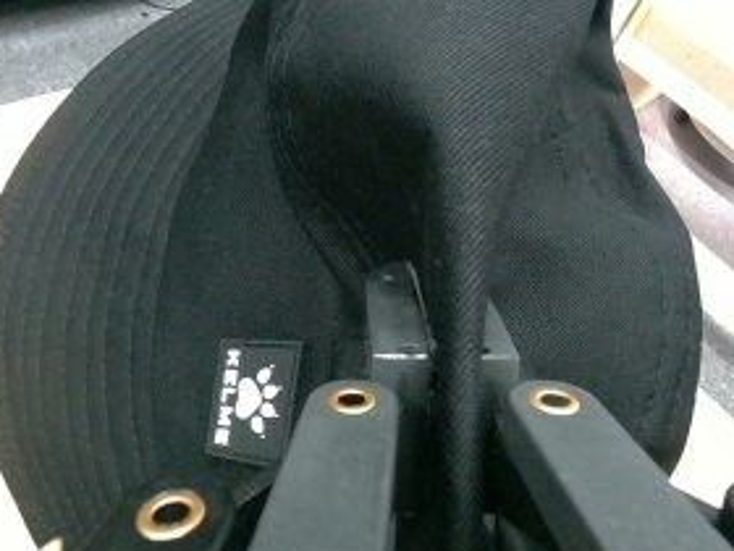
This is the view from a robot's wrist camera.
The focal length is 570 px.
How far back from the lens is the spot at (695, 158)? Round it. 182 cm.
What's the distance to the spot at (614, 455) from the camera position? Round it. 6 cm.
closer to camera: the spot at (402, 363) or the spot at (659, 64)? The spot at (402, 363).
